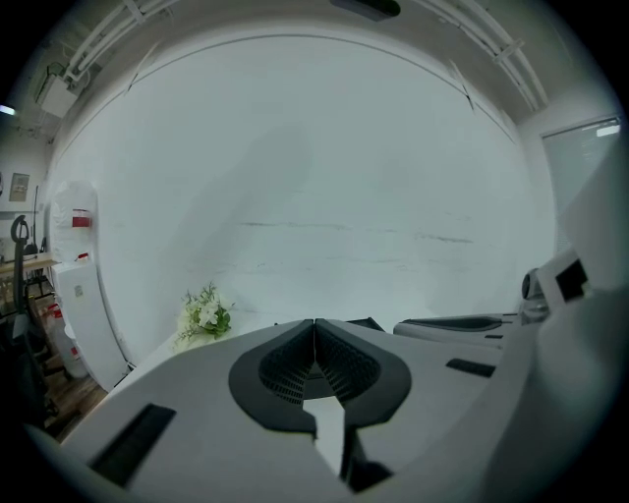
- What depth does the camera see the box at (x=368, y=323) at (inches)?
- 12.6 inches
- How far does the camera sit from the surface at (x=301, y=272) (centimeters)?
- 45.6 centimeters
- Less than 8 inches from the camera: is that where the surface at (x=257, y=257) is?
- no
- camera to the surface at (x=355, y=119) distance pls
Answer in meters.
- 0.415 meters
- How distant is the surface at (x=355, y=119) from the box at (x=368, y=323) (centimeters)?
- 64.6 centimeters
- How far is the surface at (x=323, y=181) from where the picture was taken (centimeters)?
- 43.2 centimeters
